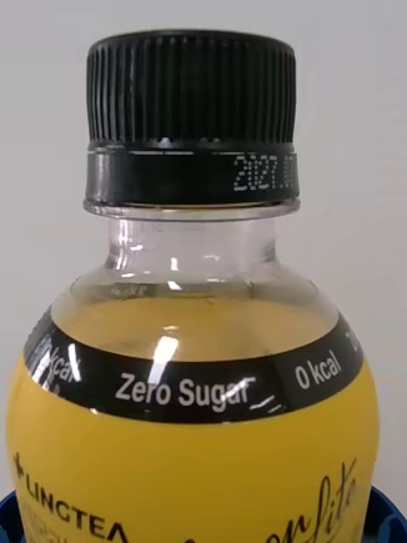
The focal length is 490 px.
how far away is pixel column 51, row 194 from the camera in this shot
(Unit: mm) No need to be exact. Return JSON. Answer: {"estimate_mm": 209}
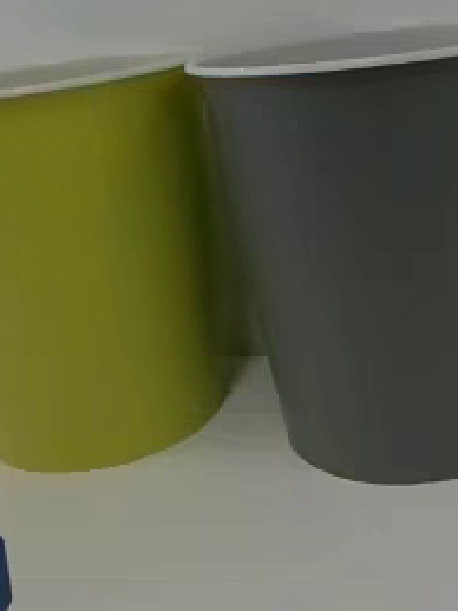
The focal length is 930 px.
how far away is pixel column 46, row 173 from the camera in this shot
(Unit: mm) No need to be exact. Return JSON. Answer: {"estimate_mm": 492}
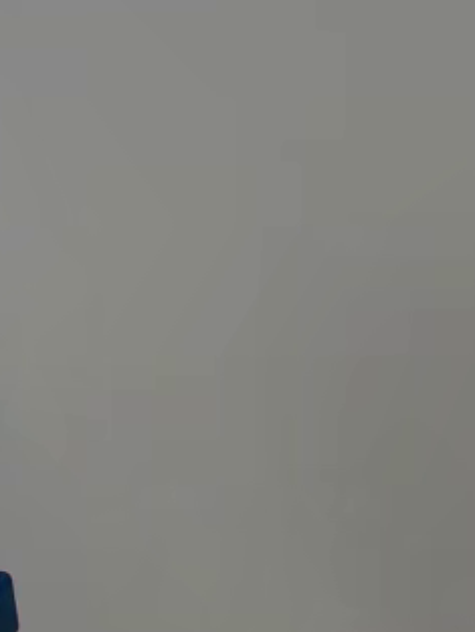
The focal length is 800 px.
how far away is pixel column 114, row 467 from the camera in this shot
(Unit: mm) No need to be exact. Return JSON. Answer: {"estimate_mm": 413}
